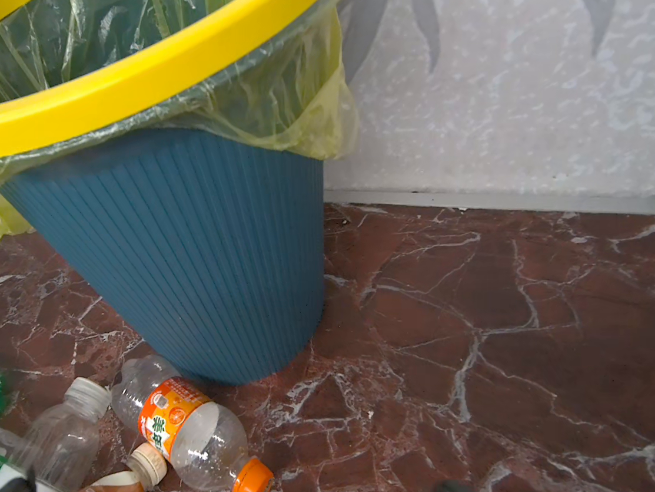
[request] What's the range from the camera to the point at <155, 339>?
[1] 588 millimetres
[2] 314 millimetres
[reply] 2
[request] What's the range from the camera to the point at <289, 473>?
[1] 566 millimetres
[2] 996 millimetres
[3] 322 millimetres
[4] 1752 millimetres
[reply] 3
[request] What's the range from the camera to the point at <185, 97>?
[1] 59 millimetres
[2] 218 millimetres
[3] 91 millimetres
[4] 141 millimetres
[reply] 4
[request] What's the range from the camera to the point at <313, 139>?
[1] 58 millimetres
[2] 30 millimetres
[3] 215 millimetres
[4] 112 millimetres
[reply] 3
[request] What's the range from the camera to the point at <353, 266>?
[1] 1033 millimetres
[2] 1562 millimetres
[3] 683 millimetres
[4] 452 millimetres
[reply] 4
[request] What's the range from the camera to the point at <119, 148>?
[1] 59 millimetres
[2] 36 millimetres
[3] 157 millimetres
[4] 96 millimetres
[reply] 3
